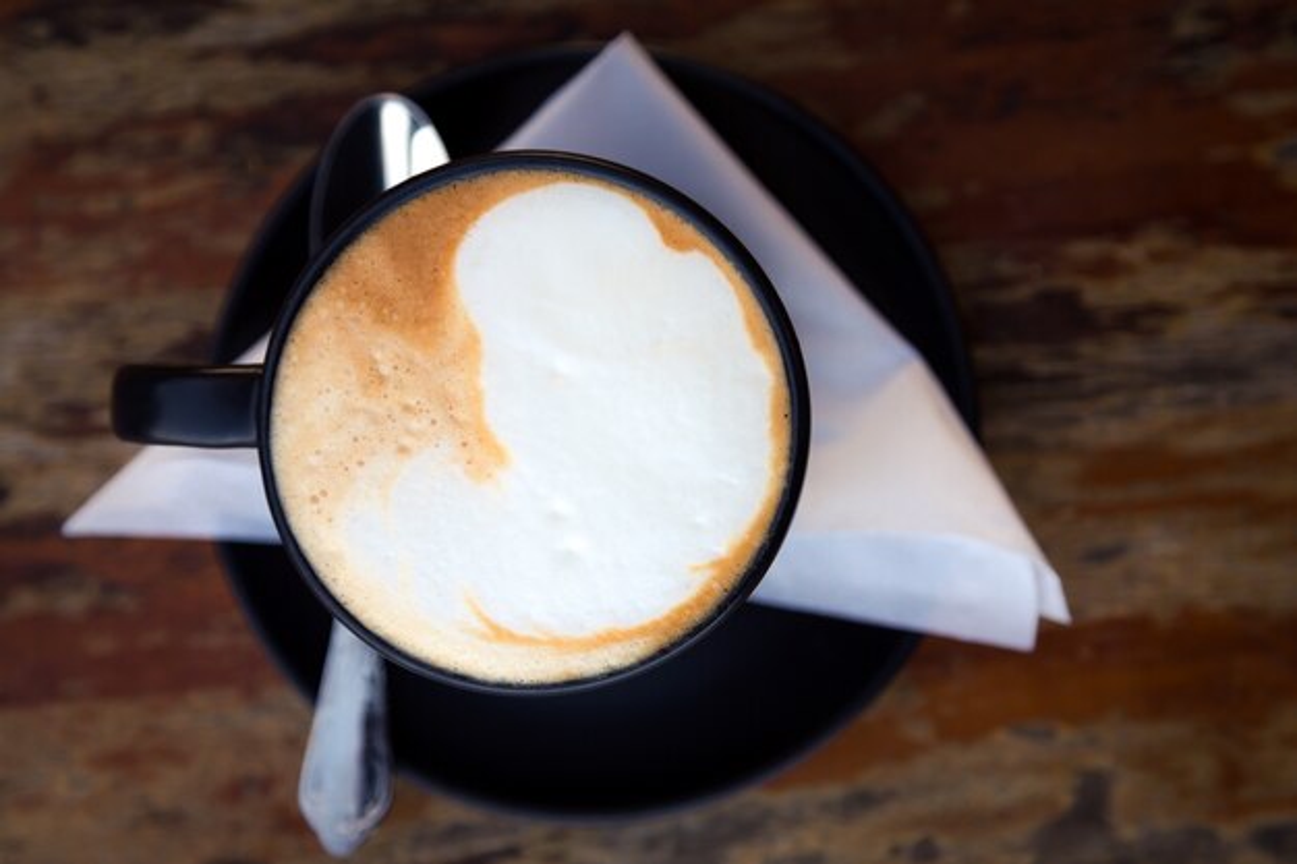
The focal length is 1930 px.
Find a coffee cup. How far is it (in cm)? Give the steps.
Location: (516, 419)
Endpoints: (112, 413), (809, 432)
Size in pixels = sqrt((809 - 112)^2 + (432 - 413)^2) = 697 px
Real size ≈ 12.3 cm
Distance from the camera = focal length * real size / size in pixels = 1930 * 12.3 / 697 = 34.1 cm
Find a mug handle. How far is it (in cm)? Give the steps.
Location: (187, 405)
Endpoints: (112, 402), (257, 405)
Size in pixels = sqrt((257 - 112)^2 + (405 - 402)^2) = 145 px
Real size ≈ 2.5 cm
Distance from the camera = focal length * real size / size in pixels = 1930 * 2.5 / 145 = 33.3 cm
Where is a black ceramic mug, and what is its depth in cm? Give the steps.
Location: (255, 394)
Endpoints: (112, 400), (802, 382)
Size in pixels = sqrt((802 - 112)^2 + (400 - 382)^2) = 690 px
Real size ≈ 11.9 cm
Distance from the camera = focal length * real size / size in pixels = 1930 * 11.9 / 690 = 33.3 cm
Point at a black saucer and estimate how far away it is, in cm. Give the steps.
Location: (757, 645)
Endpoints: (570, 813), (719, 73)
Size in pixels = sqrt((719 - 570)^2 + (813 - 73)^2) = 755 px
Real size ≈ 15.3 cm
Distance from the camera = focal length * real size / size in pixels = 1930 * 15.3 / 755 = 39.1 cm
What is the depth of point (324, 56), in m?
0.413
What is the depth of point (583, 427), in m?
0.340
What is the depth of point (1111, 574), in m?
0.412
